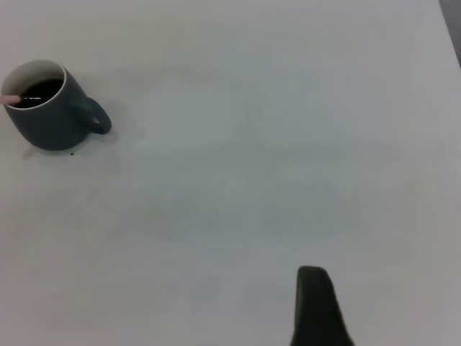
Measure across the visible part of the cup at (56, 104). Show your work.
Actual size ~ 9.3 cm
Opposite edges: (23, 136), (78, 84)
Size in the image = sqrt((78 - 23)**2 + (136 - 84)**2) = 76 px
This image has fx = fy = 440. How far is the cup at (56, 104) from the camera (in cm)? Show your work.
Depth = focal length * actual size / size in the image = 440 * 9.3 / 76 = 53.8 cm
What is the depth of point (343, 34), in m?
0.638
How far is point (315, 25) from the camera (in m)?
0.649
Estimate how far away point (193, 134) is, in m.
0.565
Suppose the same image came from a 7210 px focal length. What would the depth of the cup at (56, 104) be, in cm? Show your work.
Depth = focal length * actual size / size in the image = 7210 * 9.3 / 76 = 882.3 cm
